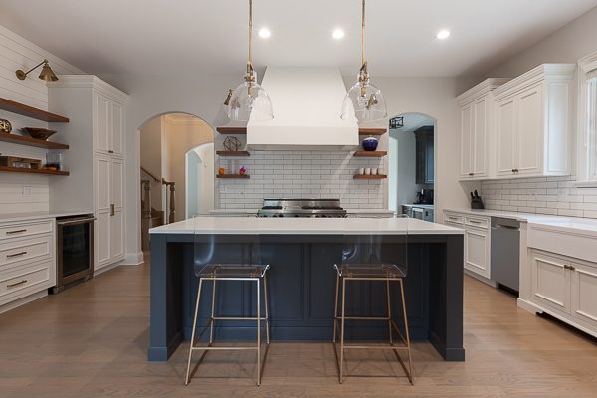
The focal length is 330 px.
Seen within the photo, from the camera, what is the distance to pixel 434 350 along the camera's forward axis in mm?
2297

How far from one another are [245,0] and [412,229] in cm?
254

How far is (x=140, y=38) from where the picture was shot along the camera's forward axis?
383 centimetres

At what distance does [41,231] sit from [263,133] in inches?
101

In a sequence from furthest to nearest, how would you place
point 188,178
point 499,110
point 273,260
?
point 188,178
point 499,110
point 273,260

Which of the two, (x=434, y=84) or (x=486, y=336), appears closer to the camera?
(x=486, y=336)

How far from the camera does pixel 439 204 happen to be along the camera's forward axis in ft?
16.8

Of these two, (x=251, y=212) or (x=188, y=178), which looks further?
(x=188, y=178)

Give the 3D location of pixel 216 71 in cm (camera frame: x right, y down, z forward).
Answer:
(-120, -186, 486)

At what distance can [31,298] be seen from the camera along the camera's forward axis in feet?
11.0

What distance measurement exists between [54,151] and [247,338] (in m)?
3.55

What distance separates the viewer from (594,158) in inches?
126

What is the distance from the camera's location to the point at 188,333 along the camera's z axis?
2.45m

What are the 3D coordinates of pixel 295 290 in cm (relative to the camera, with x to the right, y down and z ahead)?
(-3, 67, 244)

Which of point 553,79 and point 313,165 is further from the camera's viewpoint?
point 313,165

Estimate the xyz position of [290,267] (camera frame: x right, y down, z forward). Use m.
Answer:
(-0.06, 0.50, 2.43)

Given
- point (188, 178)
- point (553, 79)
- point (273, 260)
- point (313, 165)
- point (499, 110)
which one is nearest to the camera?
point (273, 260)

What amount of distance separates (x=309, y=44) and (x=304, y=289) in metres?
2.95

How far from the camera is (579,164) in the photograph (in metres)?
3.30

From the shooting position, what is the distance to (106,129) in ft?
14.9

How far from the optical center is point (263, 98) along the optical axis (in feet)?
6.72

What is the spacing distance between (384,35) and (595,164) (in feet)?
8.11

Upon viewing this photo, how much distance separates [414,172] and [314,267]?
6560 millimetres
